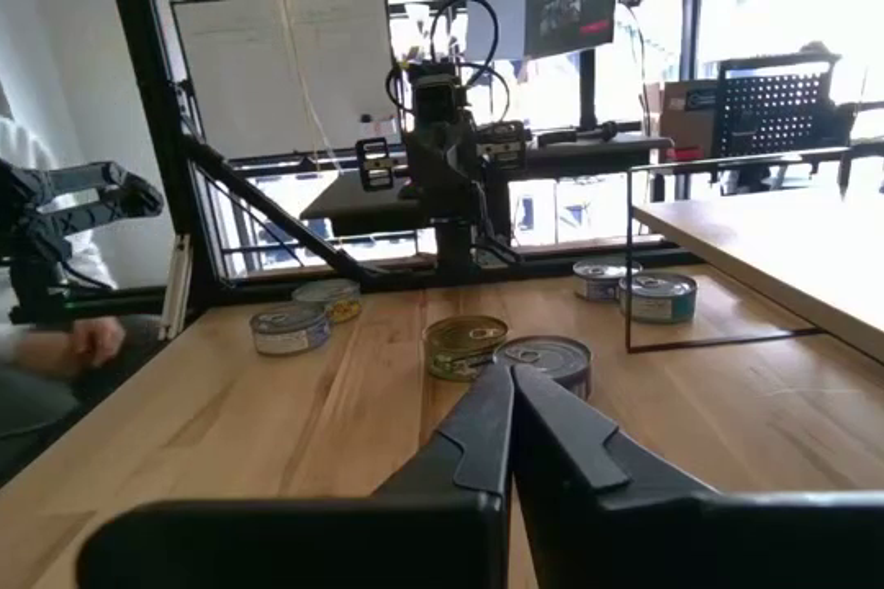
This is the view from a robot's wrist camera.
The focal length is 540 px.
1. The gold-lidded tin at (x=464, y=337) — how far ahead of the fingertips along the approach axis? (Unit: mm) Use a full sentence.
Along where the gripper points, the separation between its tips and the gold-lidded tin at (x=464, y=337) is 375 mm.
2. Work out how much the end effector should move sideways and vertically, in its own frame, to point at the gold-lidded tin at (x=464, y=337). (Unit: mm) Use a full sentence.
The sideways and vertical offset from the gripper's axis to the gold-lidded tin at (x=464, y=337) is 14 mm to the left and 164 mm down.
